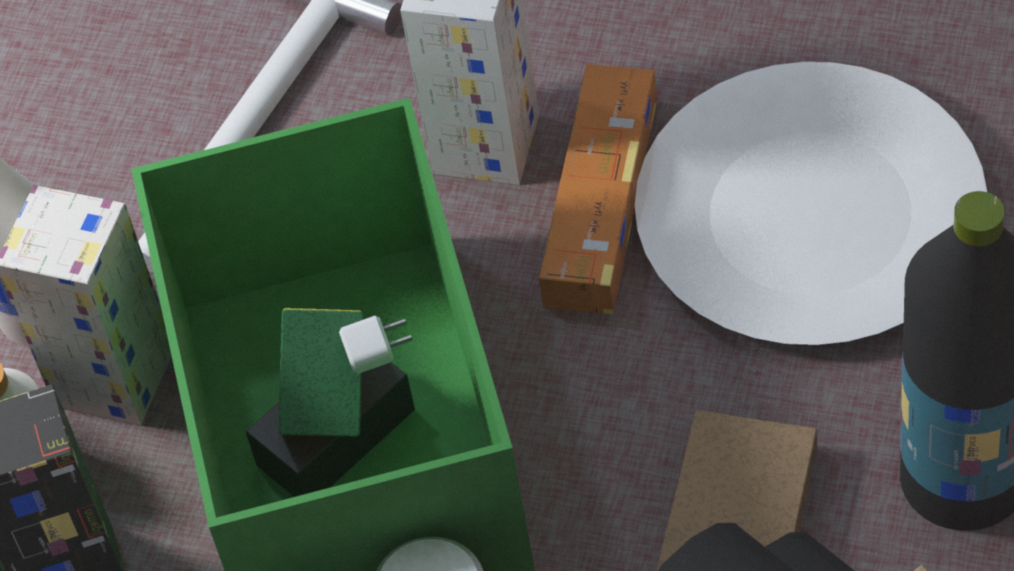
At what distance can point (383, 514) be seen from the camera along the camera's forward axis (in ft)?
6.241

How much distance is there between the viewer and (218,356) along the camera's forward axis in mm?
2142

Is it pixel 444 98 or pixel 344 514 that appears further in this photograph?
pixel 444 98

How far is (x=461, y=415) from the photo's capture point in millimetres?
2092

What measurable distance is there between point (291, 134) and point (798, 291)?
387 mm

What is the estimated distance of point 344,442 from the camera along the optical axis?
2046 mm

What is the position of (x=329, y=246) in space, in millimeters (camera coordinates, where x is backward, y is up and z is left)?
(-2152, 28, 130)

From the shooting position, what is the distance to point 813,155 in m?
2.191

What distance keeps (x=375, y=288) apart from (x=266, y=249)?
0.088 metres

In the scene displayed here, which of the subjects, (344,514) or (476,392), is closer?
(344,514)

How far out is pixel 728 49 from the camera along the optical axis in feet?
7.422

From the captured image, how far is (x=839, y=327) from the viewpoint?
6.845 ft

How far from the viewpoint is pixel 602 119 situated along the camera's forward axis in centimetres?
218.7

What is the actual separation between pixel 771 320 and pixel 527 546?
10.24 inches

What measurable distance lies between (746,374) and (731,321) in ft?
0.130

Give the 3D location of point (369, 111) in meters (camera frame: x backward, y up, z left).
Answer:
(-2.043, 0.121, 0.096)

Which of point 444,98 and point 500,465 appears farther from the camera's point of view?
point 444,98

